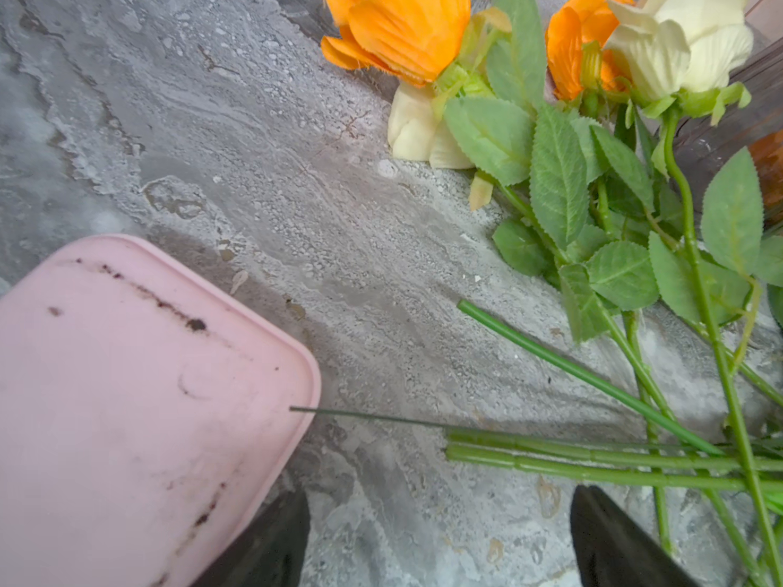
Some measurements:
**Question:** Should someone behind the camera, looking the same way, grab the pink tray seen at x=121, y=431 with their right or left hand to avoid reaching across their body?
**Answer:** left

**Question:** Measured horizontally, which side edge of the photo is a shorter distance from the orange bloom seen at x=584, y=22: right or left?
**Answer:** right

